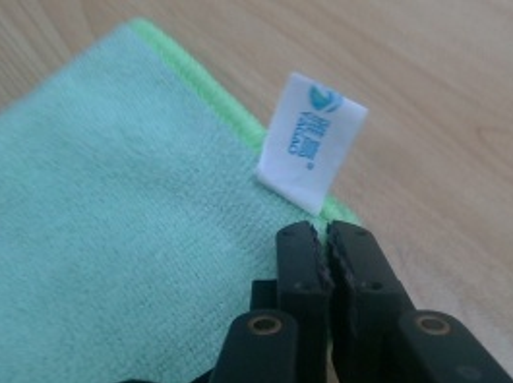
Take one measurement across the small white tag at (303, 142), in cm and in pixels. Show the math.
Physical span ≈ 1.9 cm
Edges: (270, 126), (341, 162)
Apparent span = sqrt((341 - 270)^2 + (162 - 126)^2) = 80 px
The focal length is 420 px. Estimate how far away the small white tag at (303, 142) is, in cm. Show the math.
Distance = focal length * physical span / apparent span = 420 * 1.9 / 80 = 10.0 cm
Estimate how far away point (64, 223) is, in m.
0.108
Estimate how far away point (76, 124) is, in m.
0.128
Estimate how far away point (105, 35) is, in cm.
15.5
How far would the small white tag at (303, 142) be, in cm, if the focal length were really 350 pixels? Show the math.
Distance = focal length * physical span / apparent span = 350 * 1.9 / 80 = 8.3 cm
